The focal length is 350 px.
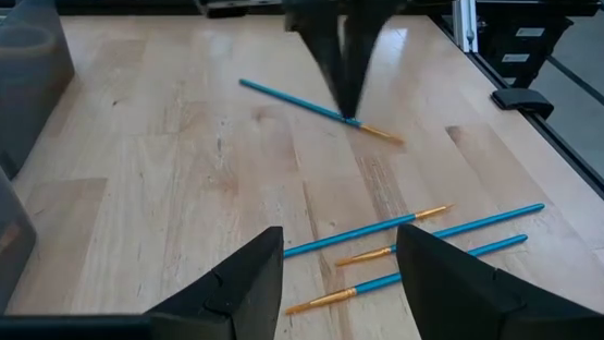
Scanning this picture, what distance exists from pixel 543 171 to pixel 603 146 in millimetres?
1708

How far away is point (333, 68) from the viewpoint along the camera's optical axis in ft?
0.73

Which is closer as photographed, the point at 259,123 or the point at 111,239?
the point at 111,239

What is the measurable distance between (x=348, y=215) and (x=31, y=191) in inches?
8.69

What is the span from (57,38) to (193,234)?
233 millimetres

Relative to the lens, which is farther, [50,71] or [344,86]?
[50,71]

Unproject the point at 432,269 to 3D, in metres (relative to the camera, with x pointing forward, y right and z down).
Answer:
(0.081, 0.030, 0.023)

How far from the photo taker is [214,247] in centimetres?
22.1

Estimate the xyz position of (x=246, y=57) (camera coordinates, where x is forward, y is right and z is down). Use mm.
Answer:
(388, -61, -123)

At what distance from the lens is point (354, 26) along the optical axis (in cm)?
21.7

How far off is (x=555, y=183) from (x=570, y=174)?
2.2 centimetres

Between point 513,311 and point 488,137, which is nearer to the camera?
point 513,311

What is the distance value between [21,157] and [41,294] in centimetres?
11.6

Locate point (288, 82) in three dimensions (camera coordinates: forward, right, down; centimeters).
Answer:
(35.8, -1.3, -8.8)

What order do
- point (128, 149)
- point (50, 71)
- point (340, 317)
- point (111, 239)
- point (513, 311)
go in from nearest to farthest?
point (513, 311) < point (340, 317) < point (111, 239) < point (128, 149) < point (50, 71)

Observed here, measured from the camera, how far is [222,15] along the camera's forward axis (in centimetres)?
25.6

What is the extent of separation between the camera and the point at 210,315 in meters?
0.06

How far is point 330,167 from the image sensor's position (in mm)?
277

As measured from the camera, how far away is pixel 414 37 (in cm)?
45.0

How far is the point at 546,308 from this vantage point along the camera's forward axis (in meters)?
0.06

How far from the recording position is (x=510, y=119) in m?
0.34

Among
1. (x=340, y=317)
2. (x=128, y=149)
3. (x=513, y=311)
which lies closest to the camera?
(x=513, y=311)

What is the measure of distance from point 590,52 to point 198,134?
2.78m
